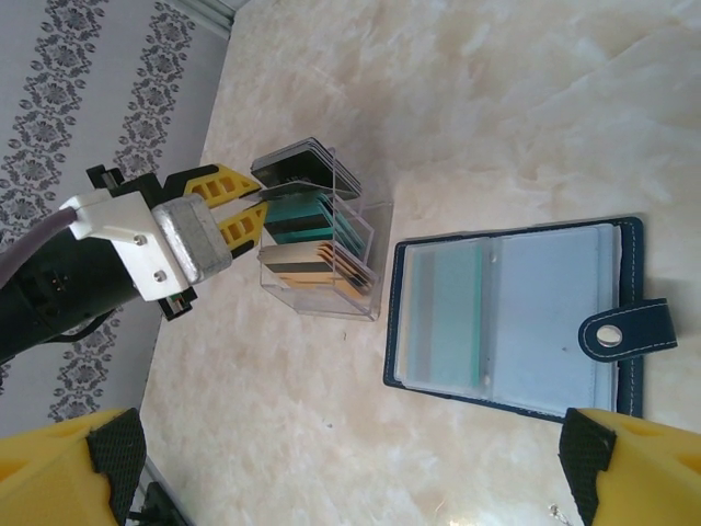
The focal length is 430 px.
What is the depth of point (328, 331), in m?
0.368
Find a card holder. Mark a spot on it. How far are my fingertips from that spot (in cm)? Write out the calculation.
Where the fingertips would meet: at (353, 430), depth ~ 9.3 cm
Card holder: at (515, 318), depth ~ 23.9 cm
Forward = object depth - fingertip depth = 23.9 - 9.3 = 14.6 cm
Right of the fingertips ~ 9.1 cm
Down from the fingertips ~ -0.7 cm
Total distance = sqrt(forward**2 + right**2 + down**2) = sqrt(14.6**2 + 9.1**2 + (-0.7)**2) = 17.2 cm
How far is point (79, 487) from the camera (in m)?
0.073
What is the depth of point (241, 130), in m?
0.593
